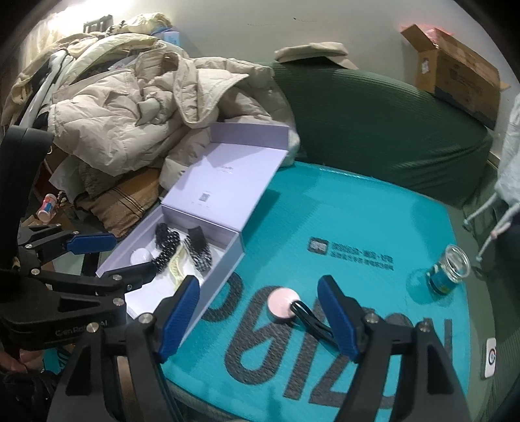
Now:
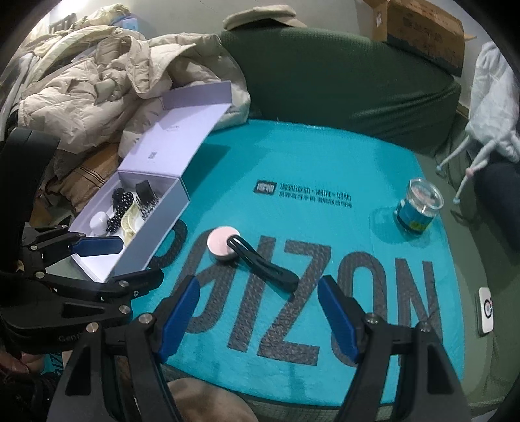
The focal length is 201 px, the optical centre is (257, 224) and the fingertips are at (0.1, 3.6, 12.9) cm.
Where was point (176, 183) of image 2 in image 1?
[236, 238]
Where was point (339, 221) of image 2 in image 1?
[382, 284]
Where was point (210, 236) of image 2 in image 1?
[270, 297]
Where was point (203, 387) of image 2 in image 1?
out of view
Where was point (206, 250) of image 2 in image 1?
[263, 308]
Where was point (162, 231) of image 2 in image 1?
[216, 284]
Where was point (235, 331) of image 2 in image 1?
[290, 383]
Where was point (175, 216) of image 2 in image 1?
[230, 268]
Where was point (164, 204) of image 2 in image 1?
[223, 259]
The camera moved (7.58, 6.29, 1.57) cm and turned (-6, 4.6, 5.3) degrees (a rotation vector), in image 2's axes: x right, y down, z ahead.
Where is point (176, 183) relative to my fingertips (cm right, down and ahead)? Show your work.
In image 1: (236, 238)
Lens distortion: too large to triangulate
Estimated depth ≈ 31.8 cm
Right of the camera ≈ -13.9 cm
Down from the camera ≈ -7.0 cm
Offset = (right, down, depth) − fingertips = (-13.9, -7.0, 31.8) − (0.1, 3.6, 12.9) = (-14.0, -10.6, 18.9) cm
Would the fingertips close on that exact spot? no
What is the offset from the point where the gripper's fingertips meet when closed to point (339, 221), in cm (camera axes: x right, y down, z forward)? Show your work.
In image 1: (382, 284)
Lens distortion: too large to triangulate
Estimated depth ≈ 32.0 cm
Right of the camera ≈ 13.8 cm
Down from the camera ≈ -0.5 cm
Offset = (right, down, depth) − fingertips = (13.8, -0.5, 32.0) − (0.1, 3.6, 12.9) = (13.7, -4.1, 19.1) cm
Would the fingertips close on that exact spot? no
